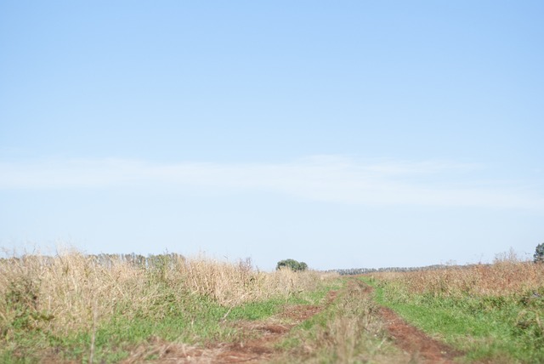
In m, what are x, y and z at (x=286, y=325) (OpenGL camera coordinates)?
(0.39, -3.78, -14.59)

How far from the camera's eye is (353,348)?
7.73 metres

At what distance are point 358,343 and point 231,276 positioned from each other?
13.8 metres

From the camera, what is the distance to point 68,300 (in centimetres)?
1255

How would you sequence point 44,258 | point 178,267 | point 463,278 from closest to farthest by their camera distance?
1. point 44,258
2. point 178,267
3. point 463,278

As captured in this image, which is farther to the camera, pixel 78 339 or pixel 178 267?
pixel 178 267

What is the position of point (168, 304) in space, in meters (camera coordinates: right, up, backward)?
(-2.97, -3.53, -15.91)

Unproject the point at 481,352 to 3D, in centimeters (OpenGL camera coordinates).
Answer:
(371, -302, -980)

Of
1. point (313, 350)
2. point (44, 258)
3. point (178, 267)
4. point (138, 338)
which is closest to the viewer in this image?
point (313, 350)

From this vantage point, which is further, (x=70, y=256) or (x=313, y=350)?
(x=70, y=256)

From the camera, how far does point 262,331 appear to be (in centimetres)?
1313

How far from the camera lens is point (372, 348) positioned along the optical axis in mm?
8469

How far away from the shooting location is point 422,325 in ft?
48.0

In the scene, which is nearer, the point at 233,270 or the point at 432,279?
the point at 233,270

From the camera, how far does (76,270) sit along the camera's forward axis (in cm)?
1365

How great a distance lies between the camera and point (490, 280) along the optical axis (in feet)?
75.7

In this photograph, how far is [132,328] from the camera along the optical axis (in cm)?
1197

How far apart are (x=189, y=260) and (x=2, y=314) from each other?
30.1 ft

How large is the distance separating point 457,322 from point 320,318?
375 cm

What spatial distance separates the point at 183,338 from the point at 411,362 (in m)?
4.57

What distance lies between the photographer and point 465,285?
2427 cm

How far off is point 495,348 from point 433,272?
22.0 metres

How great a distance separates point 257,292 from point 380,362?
50.1ft
